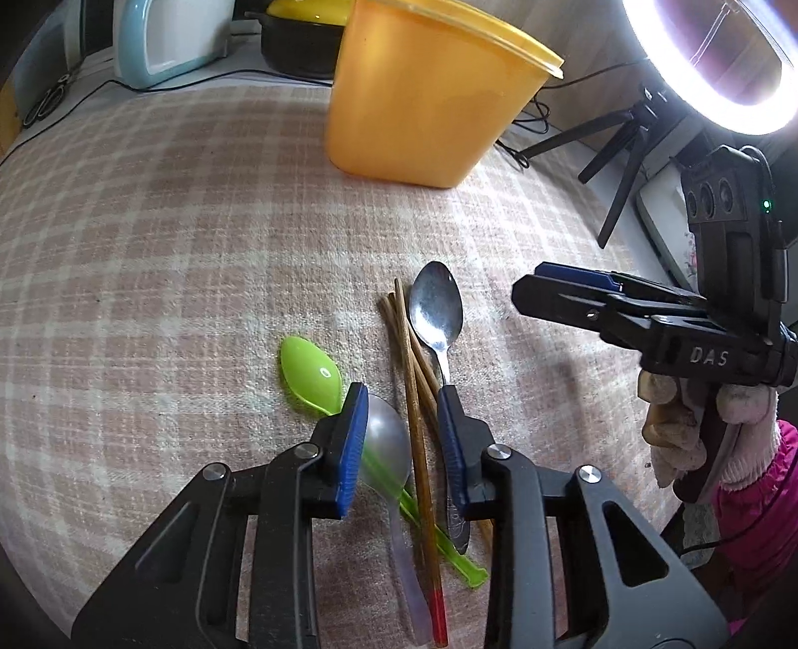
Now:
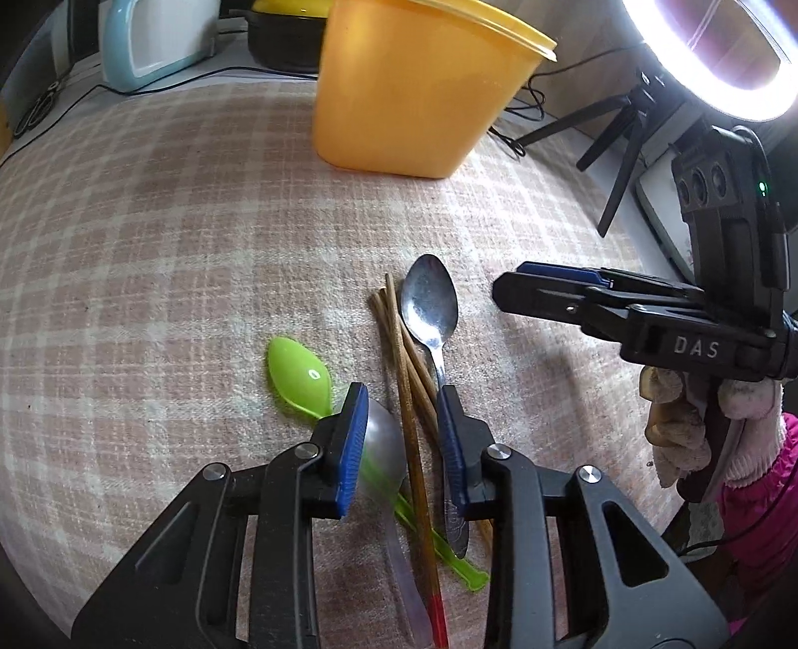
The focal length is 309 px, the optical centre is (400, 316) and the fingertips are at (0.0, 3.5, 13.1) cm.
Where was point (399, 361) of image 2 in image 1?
[407, 362]
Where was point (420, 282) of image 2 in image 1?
[427, 287]
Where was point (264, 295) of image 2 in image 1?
[277, 295]
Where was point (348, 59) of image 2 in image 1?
[365, 70]
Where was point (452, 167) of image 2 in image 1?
[459, 177]
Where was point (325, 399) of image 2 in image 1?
[335, 397]
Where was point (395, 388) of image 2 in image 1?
[402, 388]
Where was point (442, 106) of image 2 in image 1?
[454, 118]
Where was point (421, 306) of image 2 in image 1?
[428, 311]
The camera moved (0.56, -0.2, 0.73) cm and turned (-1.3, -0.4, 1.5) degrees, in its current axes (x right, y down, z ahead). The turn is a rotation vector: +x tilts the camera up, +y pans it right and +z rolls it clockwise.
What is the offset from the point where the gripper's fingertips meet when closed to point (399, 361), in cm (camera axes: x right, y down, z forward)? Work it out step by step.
Match in image 1: (407, 362)
Lens distortion: small
Corrected for the turn = (407, 362) rotated by (1.3, 0.4, -1.5) degrees = (410, 355)
Disparity in x = 410 − 399 = 11 px
Pixels from centre = 410 − 400 = 10 px
Depth = (focal length × move right − pixels from centre × move ahead) / disparity = (309 × 0.56 − 10 × 0.73) / 11 = (173.04 − 7.3) / 11 = 165.74 / 11 = 15.1 cm
Right of the camera = (x − centre x) × depth / focal length = (399 − 400) × 15.1 / 309 = 0.0 cm
Down from the camera = (y − centre y) × depth / focal length = (361 − 316) × 15.1 / 309 = 2.2 cm
Offset = (right, down, depth) − fingertips = (0.0, 2.2, 15.1) − (0.0, 3.5, 13.1) = (0.0, -1.3, 2.0) cm
Between the fingers? no
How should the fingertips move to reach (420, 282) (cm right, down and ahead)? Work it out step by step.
Match in image 1: (427, 287)
Lens distortion: small
Corrected for the turn = (427, 287) rotated by (1.3, 0.4, -1.5) degrees = (428, 279)
Disparity in x = 428 − 420 = 8 px, too small to triangulate
Estimated depth ≈ 17.1 cm
Right of the camera = (x − centre x) × depth / focal length = (420 − 400) × 17.1 / 309 = 1.1 cm
Down from the camera = (y − centre y) × depth / focal length = (282 − 316) × 17.1 / 309 = -1.9 cm
Offset = (right, down, depth) − fingertips = (1.1, -1.9, 17.1) − (0.0, 3.5, 13.1) = (1.1, -5.4, 4.0) cm
Between the fingers? no
